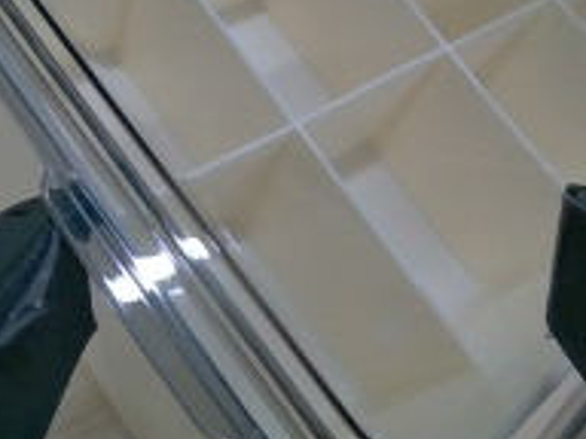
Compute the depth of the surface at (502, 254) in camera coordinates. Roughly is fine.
19 centimeters
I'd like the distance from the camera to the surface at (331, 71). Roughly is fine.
21 centimeters
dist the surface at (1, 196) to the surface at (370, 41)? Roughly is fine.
11 centimeters
